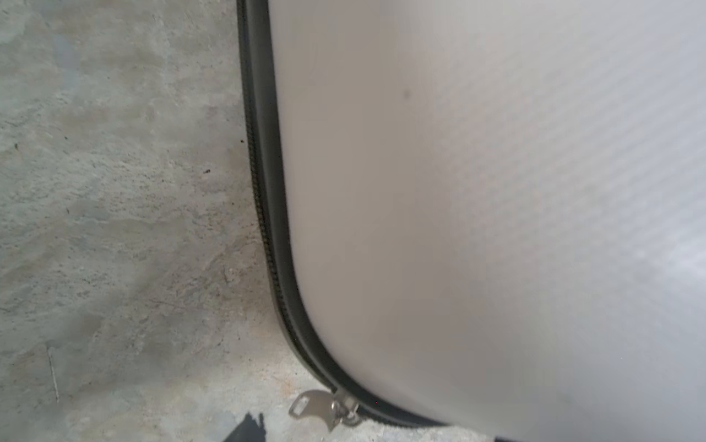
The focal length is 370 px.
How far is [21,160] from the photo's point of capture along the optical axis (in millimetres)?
203

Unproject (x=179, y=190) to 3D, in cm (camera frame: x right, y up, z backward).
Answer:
(-9.8, 1.6, -22.1)

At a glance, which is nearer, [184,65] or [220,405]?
[220,405]

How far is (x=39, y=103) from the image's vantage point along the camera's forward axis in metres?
0.21

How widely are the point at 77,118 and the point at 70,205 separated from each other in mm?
47

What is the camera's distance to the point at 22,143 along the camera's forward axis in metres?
0.20

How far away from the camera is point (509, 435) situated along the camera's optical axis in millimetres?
80

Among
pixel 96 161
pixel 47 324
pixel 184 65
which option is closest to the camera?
pixel 47 324

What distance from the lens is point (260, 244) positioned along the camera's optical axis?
226mm

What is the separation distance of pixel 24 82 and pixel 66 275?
10.1cm

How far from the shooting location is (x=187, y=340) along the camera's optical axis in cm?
20.2

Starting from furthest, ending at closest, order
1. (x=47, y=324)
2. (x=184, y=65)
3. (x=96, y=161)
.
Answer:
(x=184, y=65), (x=96, y=161), (x=47, y=324)

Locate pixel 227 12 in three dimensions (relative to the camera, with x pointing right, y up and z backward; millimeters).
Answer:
(-84, 131, -259)

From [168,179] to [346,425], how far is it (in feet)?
0.55

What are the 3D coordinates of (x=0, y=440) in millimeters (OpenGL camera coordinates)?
(-153, -89, -172)

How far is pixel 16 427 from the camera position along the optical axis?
0.573ft

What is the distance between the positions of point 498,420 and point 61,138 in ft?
0.80

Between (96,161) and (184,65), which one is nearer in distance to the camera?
(96,161)

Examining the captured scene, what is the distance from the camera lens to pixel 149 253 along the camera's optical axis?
0.683 ft

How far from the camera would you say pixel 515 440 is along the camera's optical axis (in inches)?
3.12

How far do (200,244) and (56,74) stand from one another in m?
0.12

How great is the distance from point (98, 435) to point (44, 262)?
0.271ft
